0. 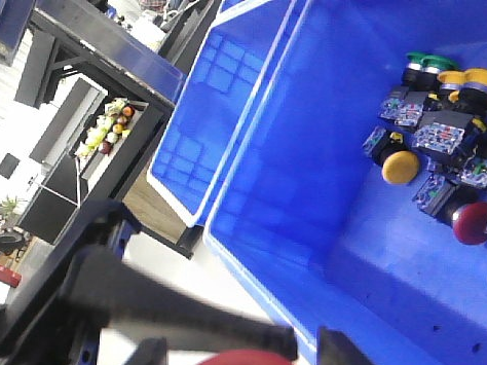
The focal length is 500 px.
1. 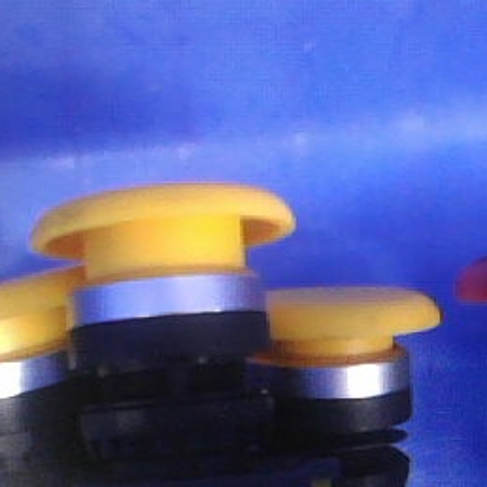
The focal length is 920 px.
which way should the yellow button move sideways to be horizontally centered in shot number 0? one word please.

left

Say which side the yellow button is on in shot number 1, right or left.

left

